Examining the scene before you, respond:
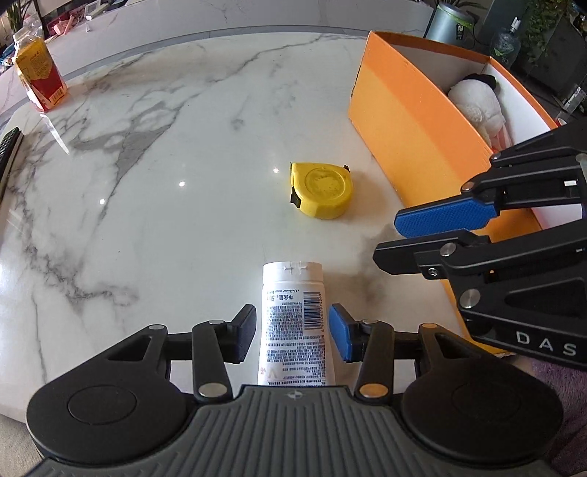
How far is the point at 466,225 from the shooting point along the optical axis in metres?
0.12

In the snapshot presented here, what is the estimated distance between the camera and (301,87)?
316 mm

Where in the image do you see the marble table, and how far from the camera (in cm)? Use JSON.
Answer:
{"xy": [154, 176], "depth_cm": 24.1}

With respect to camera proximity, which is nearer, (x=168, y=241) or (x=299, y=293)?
(x=299, y=293)

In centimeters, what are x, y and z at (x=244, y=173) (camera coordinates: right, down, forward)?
(-4.7, -6.8, 25.0)

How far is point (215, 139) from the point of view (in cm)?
26.5

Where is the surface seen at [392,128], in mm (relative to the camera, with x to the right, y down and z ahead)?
(90, -107, 223)

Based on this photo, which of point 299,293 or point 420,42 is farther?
point 420,42

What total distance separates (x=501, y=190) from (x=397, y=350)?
9.0cm

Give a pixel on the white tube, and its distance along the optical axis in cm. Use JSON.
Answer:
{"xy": [293, 323], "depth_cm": 17.4}

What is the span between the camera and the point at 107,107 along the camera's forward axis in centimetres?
28.7

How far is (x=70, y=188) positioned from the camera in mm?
230

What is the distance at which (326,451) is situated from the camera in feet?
0.13

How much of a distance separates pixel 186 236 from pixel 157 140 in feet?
0.43

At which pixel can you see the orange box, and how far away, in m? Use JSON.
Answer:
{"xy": [414, 121], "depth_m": 0.191}

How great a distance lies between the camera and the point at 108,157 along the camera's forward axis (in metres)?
0.25

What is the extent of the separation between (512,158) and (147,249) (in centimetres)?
26.6

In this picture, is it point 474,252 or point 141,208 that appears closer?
point 474,252

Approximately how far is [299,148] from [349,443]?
0.869ft

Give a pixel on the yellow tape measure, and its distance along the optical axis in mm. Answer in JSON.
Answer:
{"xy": [322, 190], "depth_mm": 223}

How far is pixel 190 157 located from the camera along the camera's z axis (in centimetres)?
25.4
